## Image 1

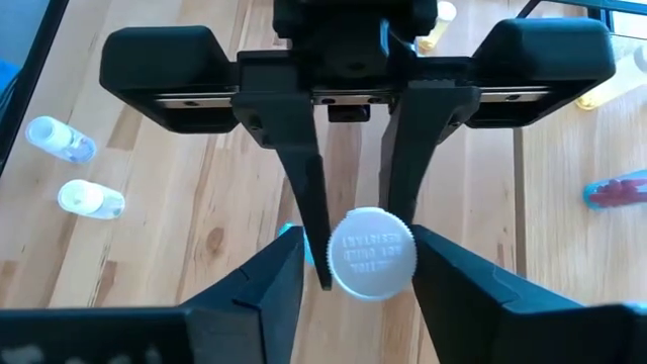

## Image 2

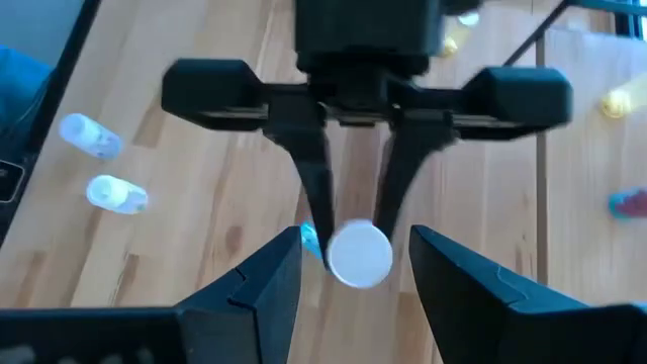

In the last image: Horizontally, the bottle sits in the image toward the left.
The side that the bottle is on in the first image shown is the left.
